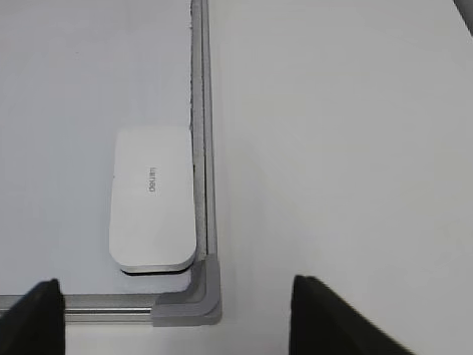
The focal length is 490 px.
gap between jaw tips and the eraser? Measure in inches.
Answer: 10.1 inches
